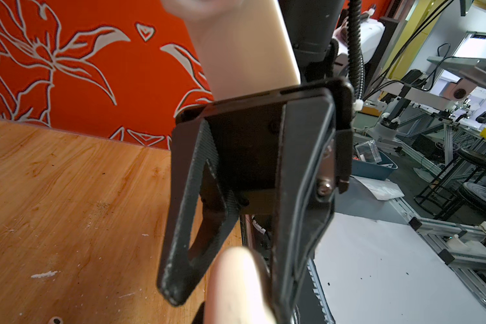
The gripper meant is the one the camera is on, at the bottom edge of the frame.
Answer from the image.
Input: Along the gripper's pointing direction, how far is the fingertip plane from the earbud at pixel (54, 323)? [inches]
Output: 4.0 inches more.
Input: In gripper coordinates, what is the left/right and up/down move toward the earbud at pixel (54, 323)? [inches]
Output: It's 8.5 inches to the left and 6.4 inches down.
